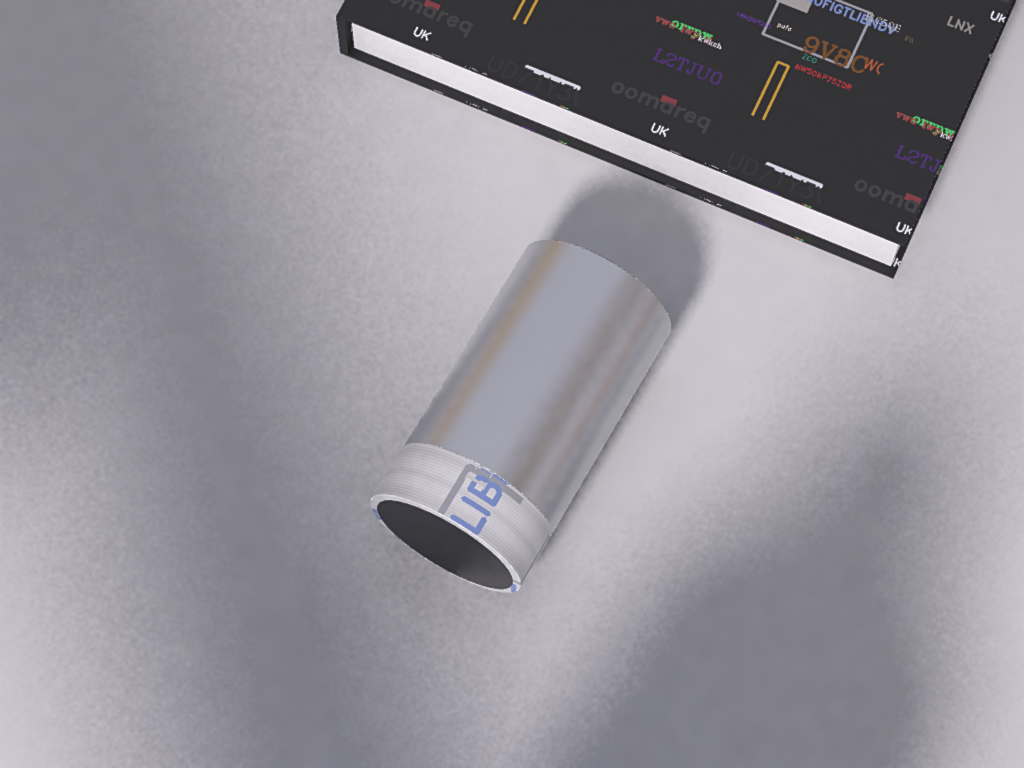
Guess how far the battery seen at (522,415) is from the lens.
484 mm.
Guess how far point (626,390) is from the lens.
499 mm.
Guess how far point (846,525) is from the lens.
511 mm.
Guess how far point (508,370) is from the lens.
488 mm.
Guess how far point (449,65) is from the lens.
538 mm.
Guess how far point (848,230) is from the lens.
526 mm.
